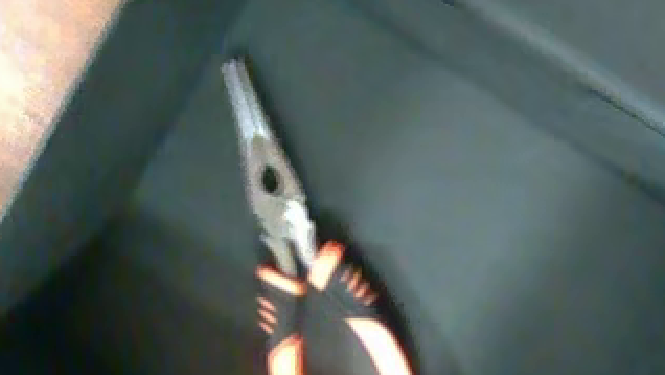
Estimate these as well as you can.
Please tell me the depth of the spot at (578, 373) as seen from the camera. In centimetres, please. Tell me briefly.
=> The spot at (578, 373) is at a depth of 25 cm.
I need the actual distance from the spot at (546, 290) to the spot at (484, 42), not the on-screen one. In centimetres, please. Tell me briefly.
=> The distance from the spot at (546, 290) to the spot at (484, 42) is 11 cm.
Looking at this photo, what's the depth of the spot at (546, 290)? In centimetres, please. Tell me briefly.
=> The distance from the camera to the spot at (546, 290) is 26 cm.
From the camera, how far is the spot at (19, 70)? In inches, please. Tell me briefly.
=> The camera is separated from the spot at (19, 70) by 11 in.
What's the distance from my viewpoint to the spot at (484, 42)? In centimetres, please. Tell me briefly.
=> In this image, the depth of the spot at (484, 42) is roughly 20 cm.
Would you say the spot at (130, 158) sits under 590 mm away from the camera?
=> Yep.
